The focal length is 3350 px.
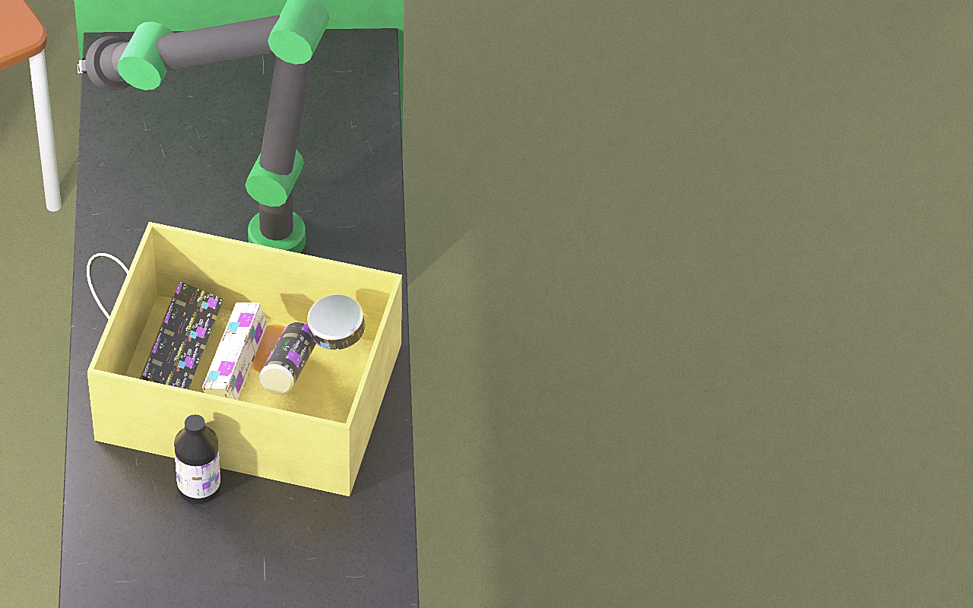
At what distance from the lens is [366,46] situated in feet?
18.37

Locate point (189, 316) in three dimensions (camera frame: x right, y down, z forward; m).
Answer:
(-0.453, 0.019, 5.122)

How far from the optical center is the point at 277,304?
5.19m

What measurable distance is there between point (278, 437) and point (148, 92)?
829mm

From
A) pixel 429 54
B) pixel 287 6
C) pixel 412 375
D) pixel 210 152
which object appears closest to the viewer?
pixel 287 6

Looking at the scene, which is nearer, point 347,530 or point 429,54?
point 347,530

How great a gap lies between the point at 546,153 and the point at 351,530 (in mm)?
1581

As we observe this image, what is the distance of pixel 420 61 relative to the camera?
21.463ft

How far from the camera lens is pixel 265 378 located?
4.98 m

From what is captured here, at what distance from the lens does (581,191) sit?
634.3 cm

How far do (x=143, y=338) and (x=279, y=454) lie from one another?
1.156 ft

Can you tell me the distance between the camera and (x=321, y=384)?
514.9 cm

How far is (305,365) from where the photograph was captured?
16.962ft

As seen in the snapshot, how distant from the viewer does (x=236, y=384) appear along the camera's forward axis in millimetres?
5009

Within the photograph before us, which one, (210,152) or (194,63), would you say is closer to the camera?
(194,63)

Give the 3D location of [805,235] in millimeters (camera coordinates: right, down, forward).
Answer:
(598, -129, 6290)

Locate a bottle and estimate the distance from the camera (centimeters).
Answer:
(197, 461), 492.2 centimeters

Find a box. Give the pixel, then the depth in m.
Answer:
(182,337), 5.097 m

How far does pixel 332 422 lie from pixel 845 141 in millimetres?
1860
